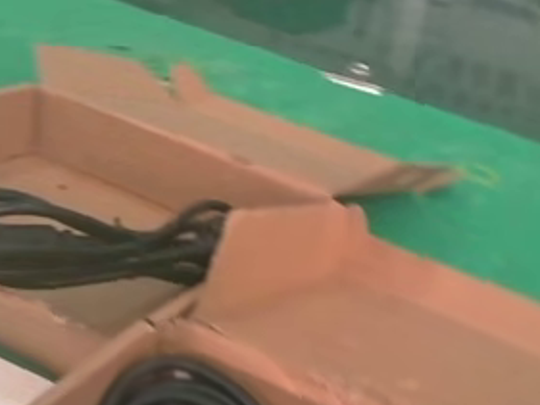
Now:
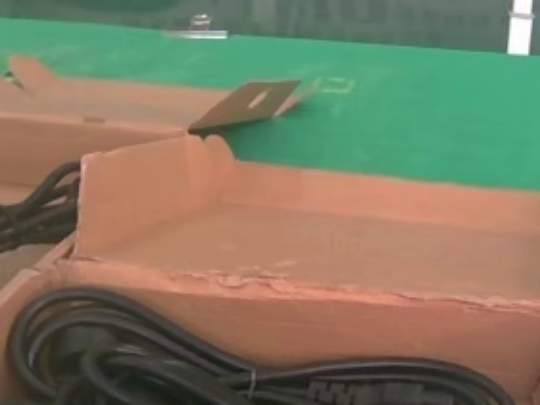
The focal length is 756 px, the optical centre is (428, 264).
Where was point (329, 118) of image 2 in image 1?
[468, 208]
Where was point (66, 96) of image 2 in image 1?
[215, 118]
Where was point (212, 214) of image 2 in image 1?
[334, 290]
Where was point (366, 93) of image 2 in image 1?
[509, 190]
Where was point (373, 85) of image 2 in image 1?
[518, 184]
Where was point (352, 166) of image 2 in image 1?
[484, 271]
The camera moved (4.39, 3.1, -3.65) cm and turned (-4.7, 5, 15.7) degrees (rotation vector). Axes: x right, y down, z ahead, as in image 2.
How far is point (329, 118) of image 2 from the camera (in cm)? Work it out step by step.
In image 1: (468, 208)
Lens distortion: small
Corrected for the turn = (468, 208) rotated by (4.7, -5, -15.7) degrees = (378, 146)
Disparity in x = 378 - 329 = 49 px
Pixels from centre = 378 - 428 = -50 px
Depth = (focal length * move right - pixels from centre * move ahead) / disparity = (756 * 4.39 - (-50) * (-3.65)) / 49 = (3318.84 - 182.5) / 49 = 3136.34 / 49 = 64.0 cm
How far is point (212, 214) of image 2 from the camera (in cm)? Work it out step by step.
In image 1: (334, 290)
Lens distortion: small
Corrected for the turn = (334, 290) rotated by (4.7, -5, -15.7) degrees = (269, 263)
Disparity in x = 269 - 212 = 57 px
Pixels from centre = 269 - 428 = -159 px
Depth = (focal length * move right - pixels from centre * move ahead) / disparity = (756 * 4.39 - (-159) * (-3.65)) / 57 = (3318.84 - 580.35) / 57 = 2738.49 / 57 = 48.0 cm
